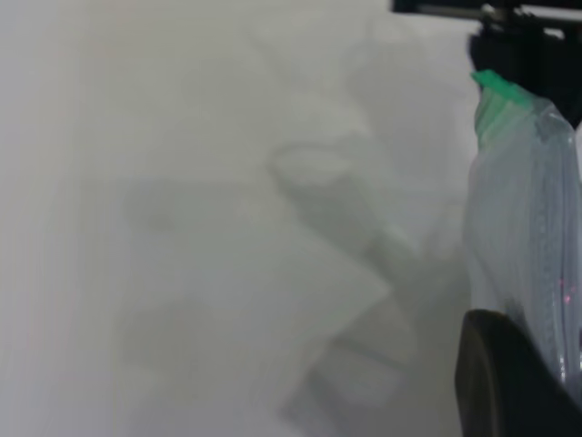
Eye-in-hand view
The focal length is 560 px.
depth of pixel column 250, row 27	18.7 inches
camera depth of pixel column 80, row 184	14.5 inches
extra camera distance pixel column 184, row 53 compared to pixel column 292, row 396	5.9 inches
pixel column 45, row 230 depth estimate	13.7 inches
lens-to-pixel column 43, row 83 distance	16.5 inches
pixel column 55, row 252 depth estimate	13.4 inches
